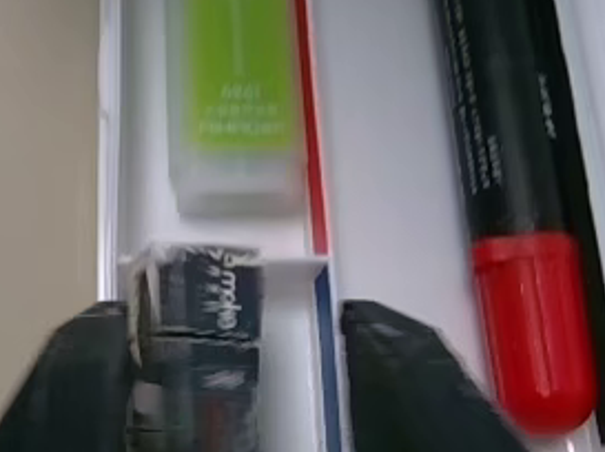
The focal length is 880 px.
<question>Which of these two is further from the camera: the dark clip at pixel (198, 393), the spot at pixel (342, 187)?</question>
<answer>the spot at pixel (342, 187)</answer>
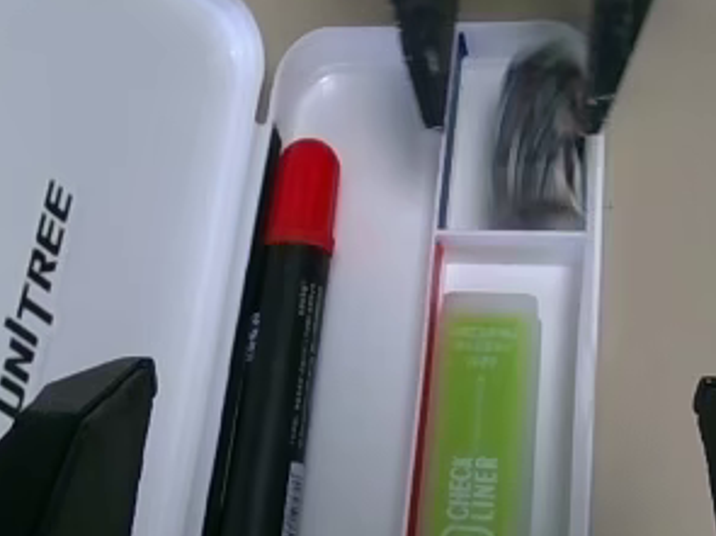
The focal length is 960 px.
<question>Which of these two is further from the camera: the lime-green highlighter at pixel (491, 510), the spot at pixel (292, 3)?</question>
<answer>the spot at pixel (292, 3)</answer>
